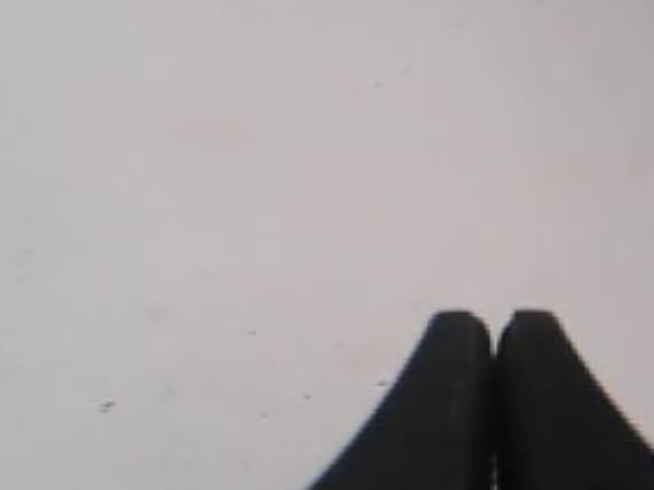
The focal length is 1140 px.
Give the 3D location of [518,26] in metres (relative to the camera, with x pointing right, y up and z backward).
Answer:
(0.088, 0.101, -0.515)

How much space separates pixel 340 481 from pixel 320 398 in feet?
0.926

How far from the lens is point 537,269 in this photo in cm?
38.9

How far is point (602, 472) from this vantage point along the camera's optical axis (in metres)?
0.083

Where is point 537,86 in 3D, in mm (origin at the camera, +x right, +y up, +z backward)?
(89, 67, -475)

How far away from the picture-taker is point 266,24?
0.559 m

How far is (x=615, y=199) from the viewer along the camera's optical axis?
16.11 inches

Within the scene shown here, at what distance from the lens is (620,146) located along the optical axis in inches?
17.01

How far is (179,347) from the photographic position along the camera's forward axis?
15.53 inches

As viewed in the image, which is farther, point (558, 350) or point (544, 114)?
point (544, 114)

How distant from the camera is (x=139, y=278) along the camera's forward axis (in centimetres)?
42.7

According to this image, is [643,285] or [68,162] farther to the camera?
[68,162]

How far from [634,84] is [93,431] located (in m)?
0.251

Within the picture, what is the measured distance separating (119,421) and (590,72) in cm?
23.9

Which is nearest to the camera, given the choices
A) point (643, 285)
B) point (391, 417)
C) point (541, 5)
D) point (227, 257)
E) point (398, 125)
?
point (391, 417)

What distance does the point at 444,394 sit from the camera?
97mm

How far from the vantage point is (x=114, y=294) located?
42.3 cm

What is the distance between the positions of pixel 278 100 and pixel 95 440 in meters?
0.187

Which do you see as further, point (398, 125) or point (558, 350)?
point (398, 125)

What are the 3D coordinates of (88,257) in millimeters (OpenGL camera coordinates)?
(-87, -4, -442)

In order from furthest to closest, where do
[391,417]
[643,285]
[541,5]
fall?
[541,5], [643,285], [391,417]

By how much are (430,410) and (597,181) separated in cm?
34.0

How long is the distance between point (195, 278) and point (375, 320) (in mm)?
73
